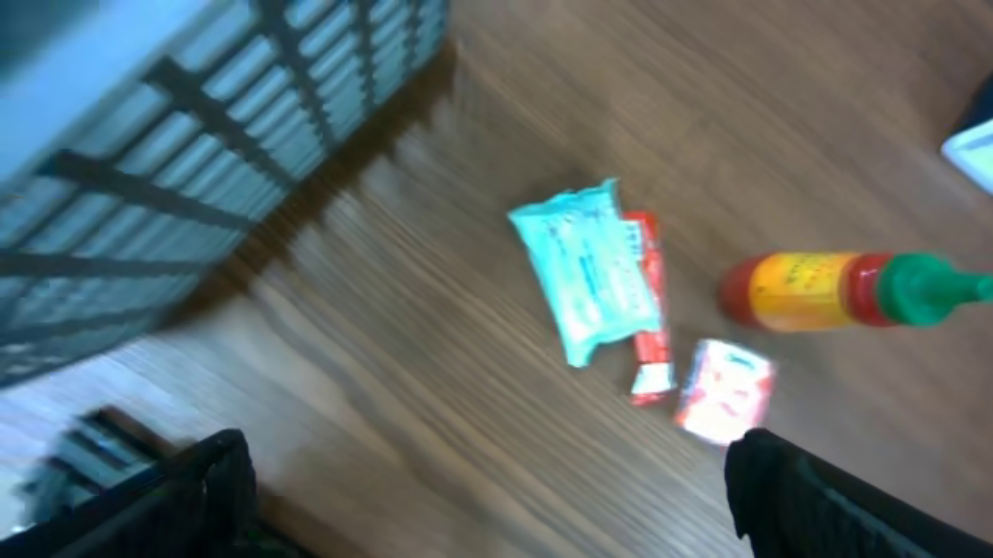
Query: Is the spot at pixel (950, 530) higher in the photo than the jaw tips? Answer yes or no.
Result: No.
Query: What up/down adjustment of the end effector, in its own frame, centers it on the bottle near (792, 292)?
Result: 82 mm down.
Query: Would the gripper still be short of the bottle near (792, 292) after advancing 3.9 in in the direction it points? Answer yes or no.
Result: Yes.
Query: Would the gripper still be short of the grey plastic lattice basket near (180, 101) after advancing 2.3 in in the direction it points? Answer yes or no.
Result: Yes.
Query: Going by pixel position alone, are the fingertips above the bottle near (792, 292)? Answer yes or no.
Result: No.
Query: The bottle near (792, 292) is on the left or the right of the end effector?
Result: Right.
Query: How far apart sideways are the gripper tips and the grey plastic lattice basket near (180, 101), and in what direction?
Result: 96 mm to the left.
